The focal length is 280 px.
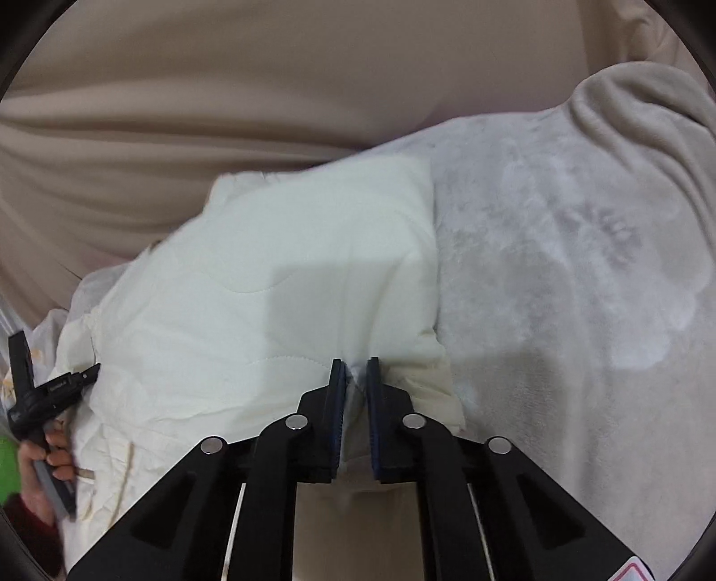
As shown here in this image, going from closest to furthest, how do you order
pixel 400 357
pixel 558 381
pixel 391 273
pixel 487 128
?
1. pixel 558 381
2. pixel 400 357
3. pixel 391 273
4. pixel 487 128

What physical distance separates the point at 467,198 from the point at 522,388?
123 millimetres

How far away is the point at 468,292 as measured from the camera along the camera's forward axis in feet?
0.421

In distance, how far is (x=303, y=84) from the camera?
21.2 cm

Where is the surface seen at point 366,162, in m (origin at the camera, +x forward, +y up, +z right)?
(0.185, 0.100, 0.004)

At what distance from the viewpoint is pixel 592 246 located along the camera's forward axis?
10.9 cm

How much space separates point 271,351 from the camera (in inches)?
5.92

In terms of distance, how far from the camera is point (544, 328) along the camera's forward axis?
0.102 meters

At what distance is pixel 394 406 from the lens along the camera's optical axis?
89mm

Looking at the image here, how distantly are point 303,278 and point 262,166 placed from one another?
21.4cm

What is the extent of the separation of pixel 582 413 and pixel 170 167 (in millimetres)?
430

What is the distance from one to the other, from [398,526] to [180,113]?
0.386 meters

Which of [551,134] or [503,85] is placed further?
[503,85]

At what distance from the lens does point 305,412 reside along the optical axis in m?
0.086

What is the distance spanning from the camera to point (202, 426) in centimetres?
14.0

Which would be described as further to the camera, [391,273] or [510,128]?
[510,128]

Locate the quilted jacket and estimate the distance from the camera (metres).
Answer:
[287,286], 0.165 metres

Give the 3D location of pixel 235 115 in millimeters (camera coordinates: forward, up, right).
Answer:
(225, 198, -136)
